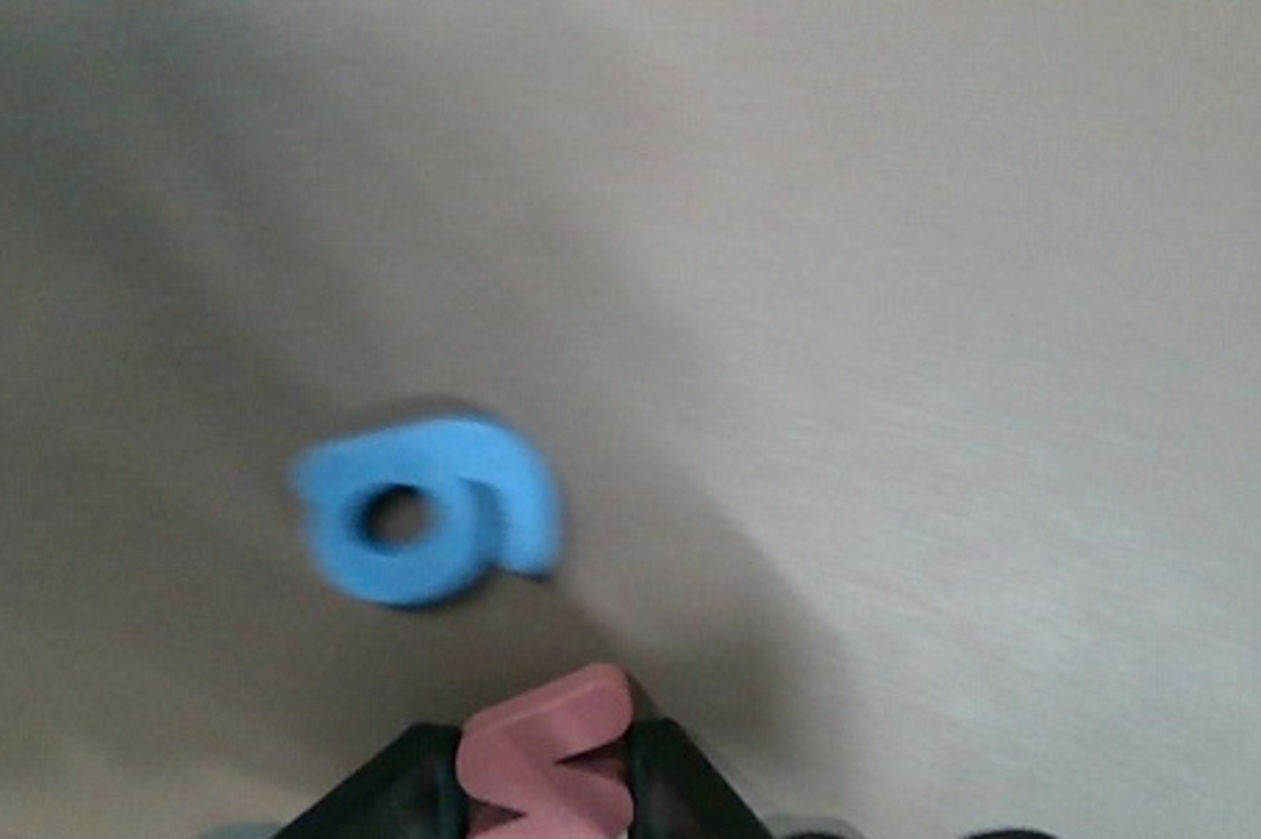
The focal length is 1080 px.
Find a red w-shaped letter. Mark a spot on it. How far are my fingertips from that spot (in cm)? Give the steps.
Where the fingertips would meet: pixel (546, 756), depth ≈ 16.4 cm
Red w-shaped letter: pixel (551, 812), depth ≈ 13.8 cm
Ahead = object depth - fingertip depth = 13.8 - 16.4 = -2.6 cm
Right of the fingertips ≈ 0.2 cm
Down from the fingertips ≈ -0.2 cm
Straight-line distance = √(ahead² + right² + down²) = √((-2.6)² + 0.2² + (-0.2)²) = 2.6 cm
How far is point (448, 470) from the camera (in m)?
0.148
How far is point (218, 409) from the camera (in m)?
0.154
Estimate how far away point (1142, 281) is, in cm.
15.6
